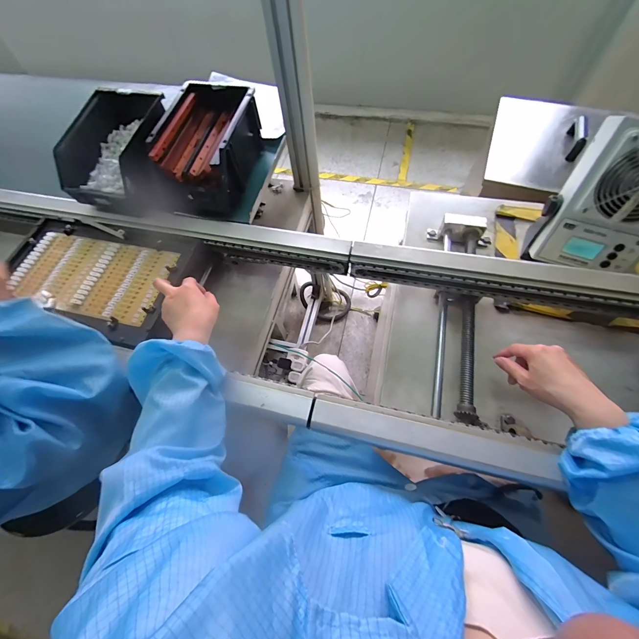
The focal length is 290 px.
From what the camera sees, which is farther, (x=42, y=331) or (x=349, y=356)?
(x=349, y=356)

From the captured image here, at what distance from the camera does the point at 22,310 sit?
38.2cm

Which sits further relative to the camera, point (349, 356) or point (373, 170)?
point (373, 170)

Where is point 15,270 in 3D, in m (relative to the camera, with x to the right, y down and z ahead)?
(-0.593, -0.096, 0.557)

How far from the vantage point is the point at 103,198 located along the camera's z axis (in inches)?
22.54

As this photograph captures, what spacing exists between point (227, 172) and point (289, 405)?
0.431 m

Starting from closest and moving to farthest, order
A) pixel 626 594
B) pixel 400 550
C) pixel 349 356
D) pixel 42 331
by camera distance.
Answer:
pixel 400 550
pixel 626 594
pixel 42 331
pixel 349 356

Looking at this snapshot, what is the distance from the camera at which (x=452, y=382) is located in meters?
0.524

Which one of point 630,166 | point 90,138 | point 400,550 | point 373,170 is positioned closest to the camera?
point 400,550

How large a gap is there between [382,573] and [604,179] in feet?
2.119

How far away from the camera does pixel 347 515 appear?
11.28 inches

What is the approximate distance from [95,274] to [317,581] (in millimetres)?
611

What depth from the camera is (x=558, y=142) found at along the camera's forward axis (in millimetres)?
845

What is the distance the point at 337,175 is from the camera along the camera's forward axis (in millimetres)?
1703

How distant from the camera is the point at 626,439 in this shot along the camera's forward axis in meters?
0.291

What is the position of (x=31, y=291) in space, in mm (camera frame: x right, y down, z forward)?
(-546, -52, 542)

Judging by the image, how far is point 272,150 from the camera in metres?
0.676

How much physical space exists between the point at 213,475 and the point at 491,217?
29.36 inches

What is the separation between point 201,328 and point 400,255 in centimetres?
35.2

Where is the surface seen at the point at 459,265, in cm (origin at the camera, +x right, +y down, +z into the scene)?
(24.3, -9.4, 49.5)

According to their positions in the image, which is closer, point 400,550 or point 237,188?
point 400,550

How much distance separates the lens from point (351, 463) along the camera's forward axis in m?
0.539

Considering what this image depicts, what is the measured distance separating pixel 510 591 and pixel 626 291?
18.19 inches
